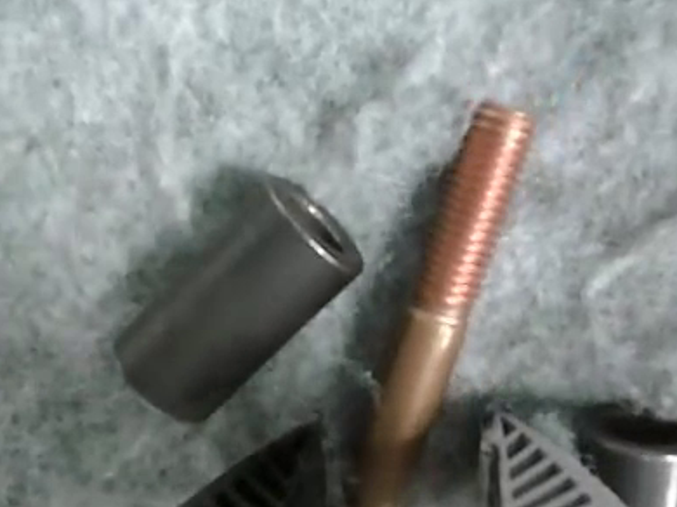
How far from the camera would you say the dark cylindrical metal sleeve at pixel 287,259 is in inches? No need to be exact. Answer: 4 inches.
